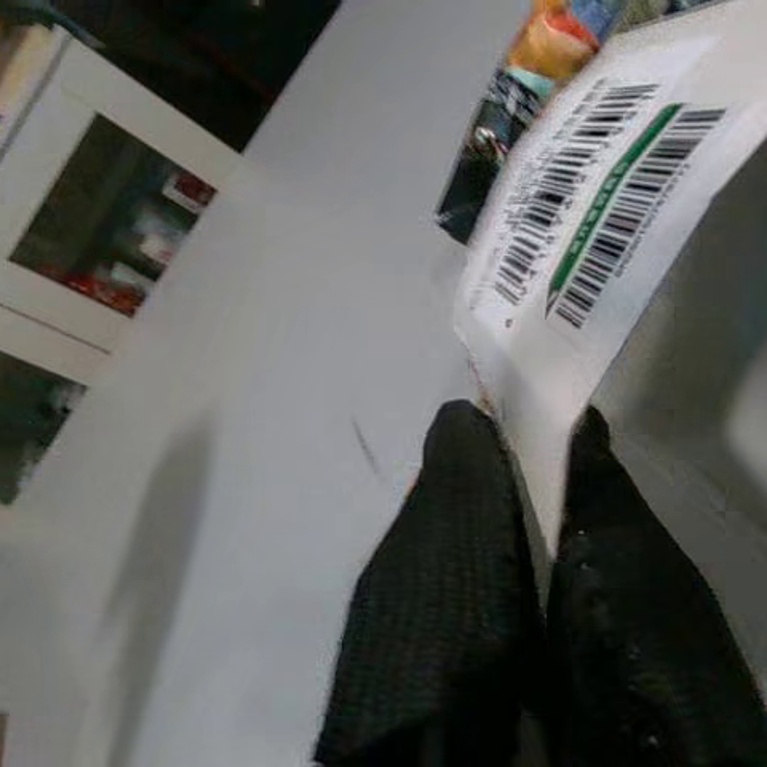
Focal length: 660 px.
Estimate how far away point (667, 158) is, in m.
0.077
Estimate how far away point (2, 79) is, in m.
0.852
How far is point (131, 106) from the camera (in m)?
0.866
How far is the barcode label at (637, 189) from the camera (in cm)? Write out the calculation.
Real span ≈ 2.9 cm
Edges: (557, 313), (690, 108)
Apparent span = √((690 − 557)² + (313 − 108)²) = 244 px
Depth = focal length × real span / apparent span = 660 × 2.9 / 244 = 7.8 cm
